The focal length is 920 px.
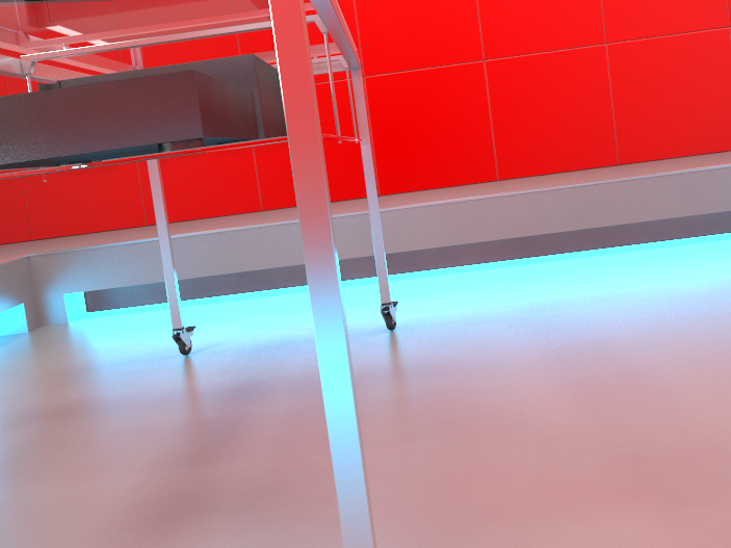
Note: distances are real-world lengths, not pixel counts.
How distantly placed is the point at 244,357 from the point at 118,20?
3.59 ft

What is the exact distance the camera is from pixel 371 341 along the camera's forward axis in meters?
2.22

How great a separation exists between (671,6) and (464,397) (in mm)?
2663

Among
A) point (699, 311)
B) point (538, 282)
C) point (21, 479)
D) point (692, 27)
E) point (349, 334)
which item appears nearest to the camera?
point (21, 479)

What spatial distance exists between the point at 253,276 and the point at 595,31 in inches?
67.9

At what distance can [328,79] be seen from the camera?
380cm

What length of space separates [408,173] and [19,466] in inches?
98.4

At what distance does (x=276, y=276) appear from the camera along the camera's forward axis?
3.31 meters

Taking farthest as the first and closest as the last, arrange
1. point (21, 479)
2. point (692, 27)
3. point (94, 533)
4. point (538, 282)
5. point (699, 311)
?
point (692, 27) → point (538, 282) → point (699, 311) → point (21, 479) → point (94, 533)

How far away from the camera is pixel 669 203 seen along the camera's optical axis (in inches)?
119

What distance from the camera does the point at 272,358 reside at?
218 centimetres

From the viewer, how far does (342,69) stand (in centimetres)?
220

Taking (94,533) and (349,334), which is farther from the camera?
(349,334)

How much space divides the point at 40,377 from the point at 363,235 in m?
1.18

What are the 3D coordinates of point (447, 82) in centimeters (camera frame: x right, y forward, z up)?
(34, 378, 79)

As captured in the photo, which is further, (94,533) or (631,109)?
(631,109)

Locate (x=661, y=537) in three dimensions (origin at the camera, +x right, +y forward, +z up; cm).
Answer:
(32, 102, -29)

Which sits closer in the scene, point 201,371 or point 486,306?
point 201,371

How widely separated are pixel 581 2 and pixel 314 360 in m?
2.31

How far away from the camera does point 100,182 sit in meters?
3.89

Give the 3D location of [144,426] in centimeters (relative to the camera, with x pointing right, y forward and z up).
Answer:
(-41, 173, -28)

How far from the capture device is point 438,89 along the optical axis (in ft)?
12.4

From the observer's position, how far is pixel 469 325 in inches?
88.6
